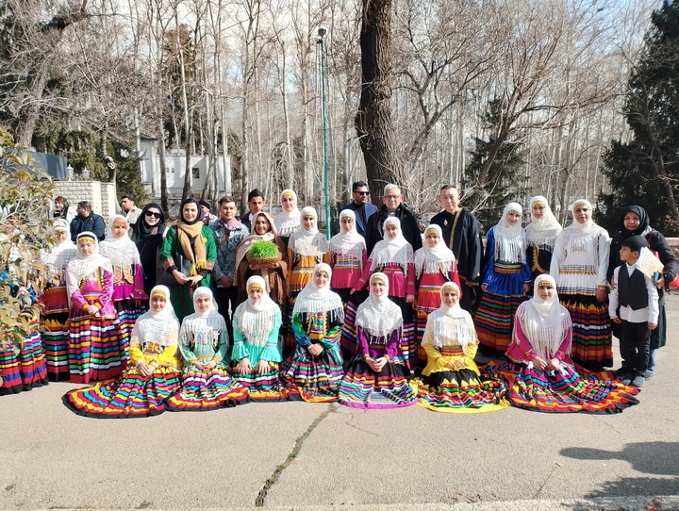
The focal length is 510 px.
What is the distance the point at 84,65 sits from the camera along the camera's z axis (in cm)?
2072

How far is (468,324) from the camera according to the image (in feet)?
14.7

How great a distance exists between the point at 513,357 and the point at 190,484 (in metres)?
2.90

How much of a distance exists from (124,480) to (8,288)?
1.45 meters

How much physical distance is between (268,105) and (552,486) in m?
30.2

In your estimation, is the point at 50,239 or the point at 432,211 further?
the point at 432,211

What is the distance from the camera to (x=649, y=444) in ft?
11.4

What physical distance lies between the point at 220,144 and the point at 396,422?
1465 inches

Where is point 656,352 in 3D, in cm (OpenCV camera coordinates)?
(345, 105, 553)

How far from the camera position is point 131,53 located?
23.6 metres

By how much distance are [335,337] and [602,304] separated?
255 centimetres

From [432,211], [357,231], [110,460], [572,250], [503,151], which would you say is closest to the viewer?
[110,460]

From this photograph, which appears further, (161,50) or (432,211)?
(161,50)

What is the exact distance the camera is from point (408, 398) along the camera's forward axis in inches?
167

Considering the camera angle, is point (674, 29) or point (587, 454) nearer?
point (587, 454)

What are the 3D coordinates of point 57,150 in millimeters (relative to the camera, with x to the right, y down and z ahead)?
(-11913, -4435, 21438)

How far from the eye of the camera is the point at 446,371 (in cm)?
441

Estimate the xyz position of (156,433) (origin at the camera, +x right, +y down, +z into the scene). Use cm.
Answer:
(-134, 130, 372)

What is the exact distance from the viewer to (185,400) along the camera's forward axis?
4.20 m

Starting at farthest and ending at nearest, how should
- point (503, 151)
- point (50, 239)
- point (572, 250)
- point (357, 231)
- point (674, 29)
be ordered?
point (503, 151)
point (674, 29)
point (357, 231)
point (572, 250)
point (50, 239)

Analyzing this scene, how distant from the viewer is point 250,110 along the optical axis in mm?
27562

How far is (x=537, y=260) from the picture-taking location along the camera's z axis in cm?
520

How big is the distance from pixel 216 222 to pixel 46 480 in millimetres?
3074
